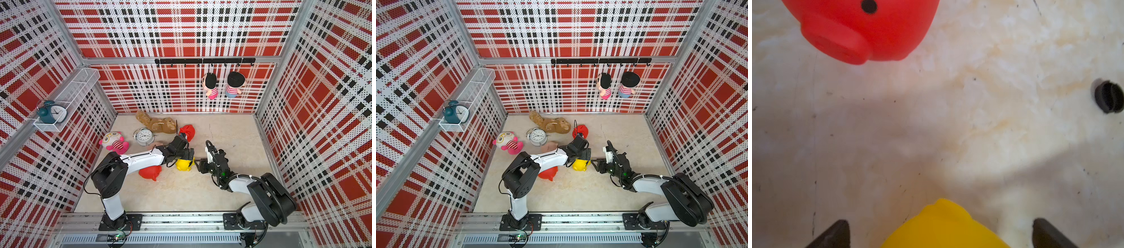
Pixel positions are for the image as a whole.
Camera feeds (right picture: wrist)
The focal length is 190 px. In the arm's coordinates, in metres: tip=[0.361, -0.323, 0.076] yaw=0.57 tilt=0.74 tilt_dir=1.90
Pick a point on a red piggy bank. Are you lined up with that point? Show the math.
Red piggy bank: at (854, 1)
Where the gripper would land if it went straight down: (923, 206)
Error right in the image ≈ -0.046 m
Error up in the image ≈ 0.103 m
Image right, in the arm's axes = (cos(yaw), sin(yaw)) = (cos(0.57), sin(0.57)) = (0.842, 0.540)
Image up, in the arm's axes = (-sin(yaw), cos(yaw)) = (-0.540, 0.842)
Move = error right · image right + error up · image up = -0.046 · (0.842, 0.540) + 0.103 · (-0.540, 0.842) = (-0.094, 0.062) m
Goal = tip + move = (0.361, -0.323) + (-0.094, 0.062) = (0.267, -0.261) m
Distance to move = √((-0.094)² + 0.062²) = 0.113 m
Lined up (within 0.02 m)? 0.113 ≥ 0.02, so no
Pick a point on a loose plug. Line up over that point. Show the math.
Loose plug: at (1110, 97)
Where the gripper would land if it went straight down: (923, 206)
Error right in the image ≈ 0.206 m
Error up in the image ≈ 0.101 m
Image right, in the arm's axes = (cos(yaw), sin(yaw)) = (cos(0.57), sin(0.57)) = (0.842, 0.540)
Image up, in the arm's axes = (-sin(yaw), cos(yaw)) = (-0.540, 0.842)
Move = error right · image right + error up · image up = 0.206 · (0.842, 0.540) + 0.101 · (-0.540, 0.842) = (0.119, 0.196) m
Goal = tip + move = (0.361, -0.323) + (0.119, 0.196) = (0.480, -0.127) m
Distance to move = √(0.119² + 0.196²) = 0.229 m
Lined up already (within 0.02 m)? 0.229 ≥ 0.02, so no
